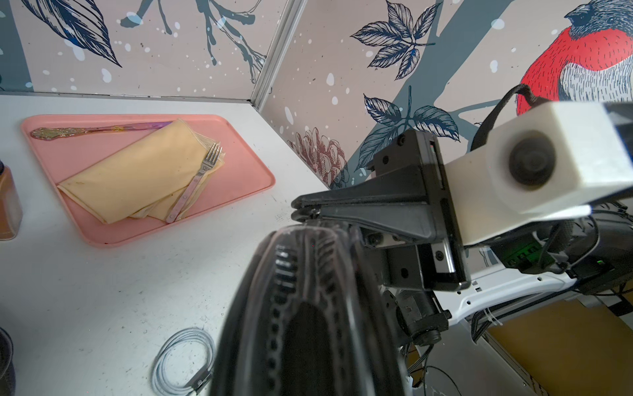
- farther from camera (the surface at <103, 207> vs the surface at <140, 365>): The surface at <103, 207>.
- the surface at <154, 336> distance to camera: 285 mm.
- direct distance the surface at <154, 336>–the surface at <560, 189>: 397 mm.
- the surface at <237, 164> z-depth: 568 mm.
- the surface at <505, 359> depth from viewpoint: 638 mm.
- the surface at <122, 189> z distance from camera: 365 mm.
